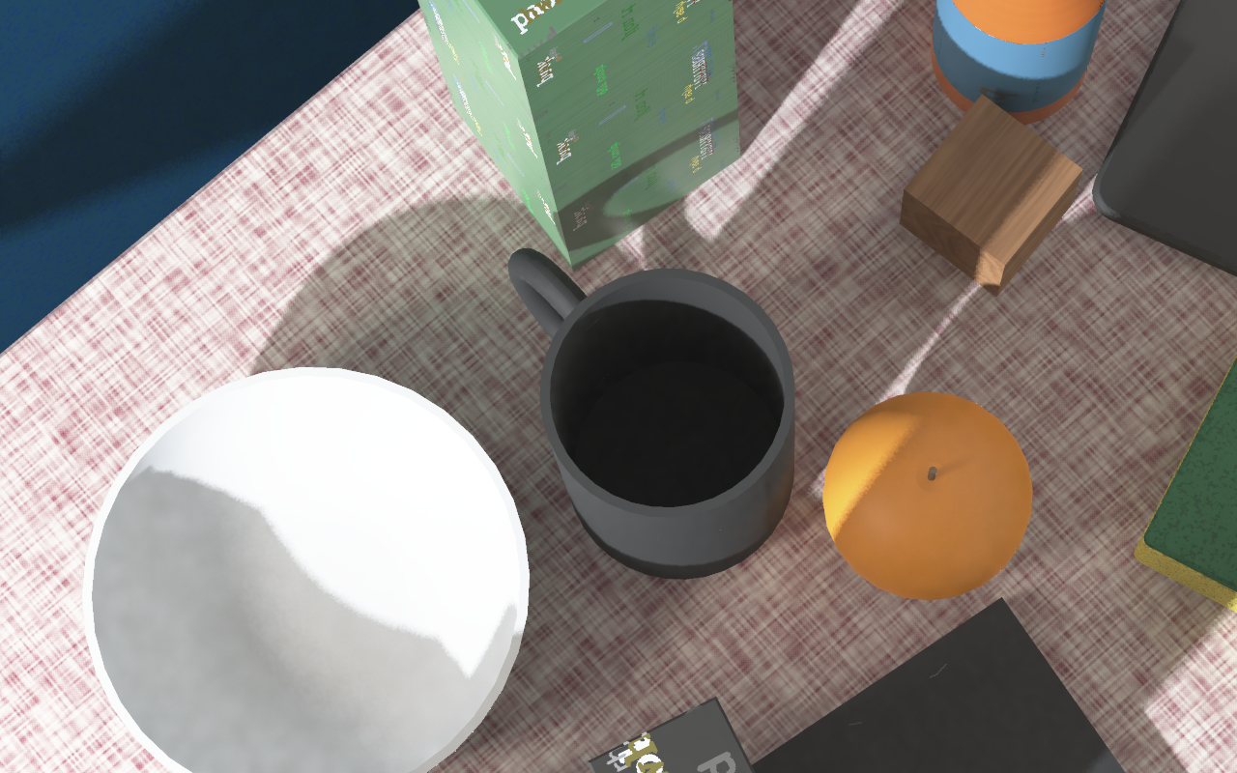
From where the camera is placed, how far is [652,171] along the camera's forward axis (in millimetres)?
998

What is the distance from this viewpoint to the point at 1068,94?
3.397 feet

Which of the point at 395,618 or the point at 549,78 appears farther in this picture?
the point at 395,618

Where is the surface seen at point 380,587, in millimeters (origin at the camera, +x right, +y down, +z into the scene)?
(-78, 66, 1019)

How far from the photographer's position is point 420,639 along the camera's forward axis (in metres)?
1.014

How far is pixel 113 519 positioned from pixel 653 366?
18.4 centimetres

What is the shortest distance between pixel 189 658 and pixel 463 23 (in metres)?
0.248

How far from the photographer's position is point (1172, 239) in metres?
1.027

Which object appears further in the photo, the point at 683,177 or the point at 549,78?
the point at 683,177

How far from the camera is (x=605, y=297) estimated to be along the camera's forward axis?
0.926 meters

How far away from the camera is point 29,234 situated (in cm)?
175.8

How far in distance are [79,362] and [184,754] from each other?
146 millimetres

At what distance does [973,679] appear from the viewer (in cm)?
99.6

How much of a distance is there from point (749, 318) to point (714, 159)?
4.47 inches

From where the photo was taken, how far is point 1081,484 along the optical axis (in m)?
1.018

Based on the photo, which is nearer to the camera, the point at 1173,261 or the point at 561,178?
the point at 561,178

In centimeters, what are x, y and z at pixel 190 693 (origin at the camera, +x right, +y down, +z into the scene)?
(-13.9, 9.9, 100.5)

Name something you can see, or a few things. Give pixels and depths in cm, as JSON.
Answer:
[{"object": "block", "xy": [989, 195], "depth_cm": 99.9}, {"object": "mug", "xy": [665, 414], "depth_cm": 102.7}]
